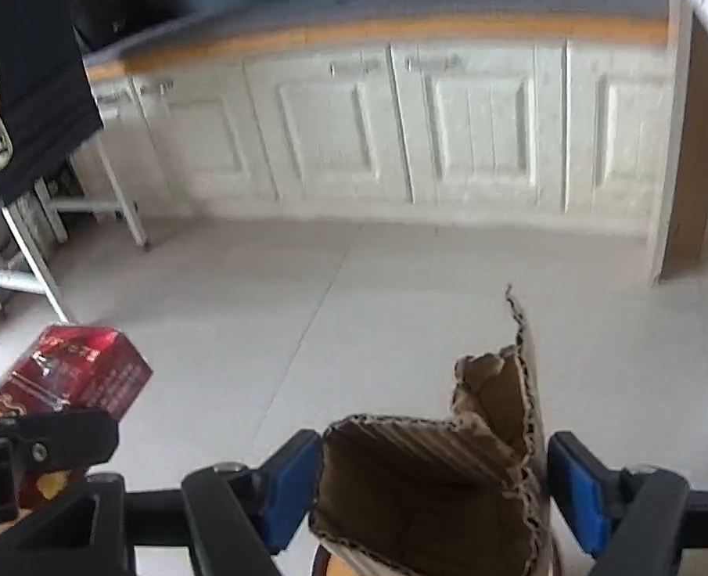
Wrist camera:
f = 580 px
Given the spot at pixel (324, 459) and the spot at pixel (605, 195), return the one farther from the camera.
Answer: the spot at pixel (605, 195)
For this image, determine the depth of the spot at pixel (182, 412). Give it in millimetres. A rough figure will do. Spell it out.
Answer: one thousand eighty millimetres
Q: distance between the spot at pixel (324, 459) and the spot at pixel (327, 383) (millimetres)? A rough figure will do. Spell it out.
Answer: nine hundred thirty-six millimetres
How far away from the viewer does the spot at pixel (77, 434) sit (millimetres)? A rough figure will do. Spell it out.
Answer: one hundred fifty-five millimetres
How far apart are the spot at pixel (77, 434) and the spot at pixel (182, 412) in real space, point to point (millimetres)? A rough figure will do. Spell it out.
Answer: nine hundred seventy-nine millimetres
